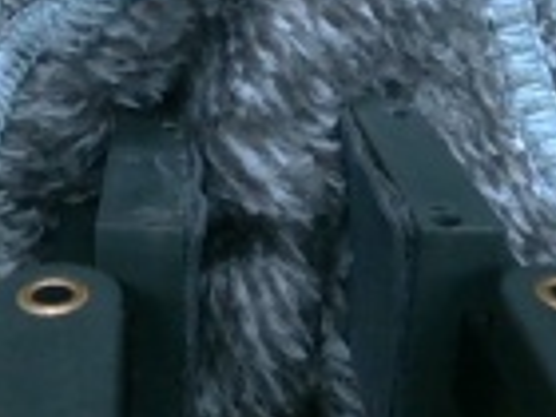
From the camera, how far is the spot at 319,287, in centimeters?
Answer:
9.3 centimeters.
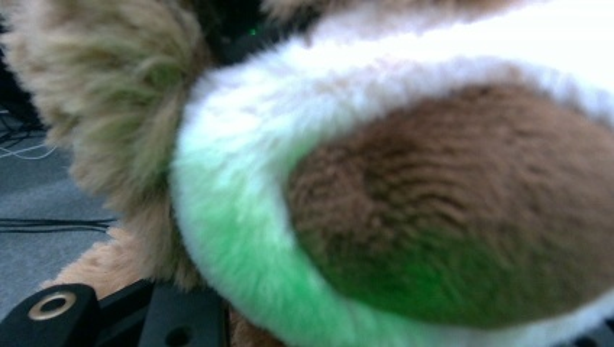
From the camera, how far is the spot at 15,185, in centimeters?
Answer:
138.0 centimeters.
